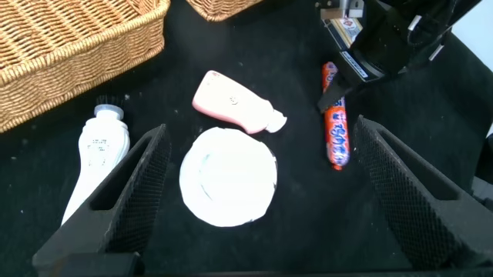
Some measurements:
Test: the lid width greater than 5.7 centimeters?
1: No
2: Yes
2
